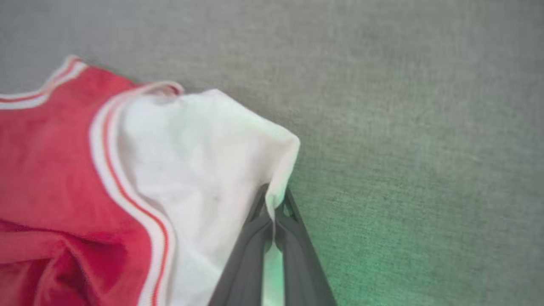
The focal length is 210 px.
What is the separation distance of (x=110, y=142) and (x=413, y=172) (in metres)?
0.170

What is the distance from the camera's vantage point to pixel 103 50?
0.165m

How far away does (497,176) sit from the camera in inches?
3.55

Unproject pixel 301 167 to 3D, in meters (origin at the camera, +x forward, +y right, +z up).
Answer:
(0.111, 0.015, 0.001)

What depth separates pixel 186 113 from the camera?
12.3 cm

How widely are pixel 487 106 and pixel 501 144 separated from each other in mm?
19

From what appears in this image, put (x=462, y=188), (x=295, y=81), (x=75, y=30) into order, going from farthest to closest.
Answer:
1. (x=75, y=30)
2. (x=295, y=81)
3. (x=462, y=188)

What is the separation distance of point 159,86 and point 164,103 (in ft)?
0.059

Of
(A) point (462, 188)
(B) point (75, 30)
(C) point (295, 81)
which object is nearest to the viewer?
(A) point (462, 188)

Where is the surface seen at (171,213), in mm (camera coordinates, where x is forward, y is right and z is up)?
(119, -58, -25)

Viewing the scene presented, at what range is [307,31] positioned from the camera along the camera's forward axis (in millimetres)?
122

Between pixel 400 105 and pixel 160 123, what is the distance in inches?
5.19

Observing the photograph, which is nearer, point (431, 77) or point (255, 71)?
point (431, 77)

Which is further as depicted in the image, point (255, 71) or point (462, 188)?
point (255, 71)

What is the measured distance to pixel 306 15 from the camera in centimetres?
12.4

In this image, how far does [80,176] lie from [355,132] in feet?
0.551

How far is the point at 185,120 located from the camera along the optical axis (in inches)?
4.84

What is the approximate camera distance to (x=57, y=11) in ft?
0.655

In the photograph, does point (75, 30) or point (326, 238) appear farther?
point (75, 30)

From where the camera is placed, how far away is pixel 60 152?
139 mm

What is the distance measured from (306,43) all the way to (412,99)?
0.065m

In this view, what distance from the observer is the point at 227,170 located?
11.5cm

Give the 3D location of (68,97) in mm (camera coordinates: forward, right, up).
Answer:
(150, -152, 53)
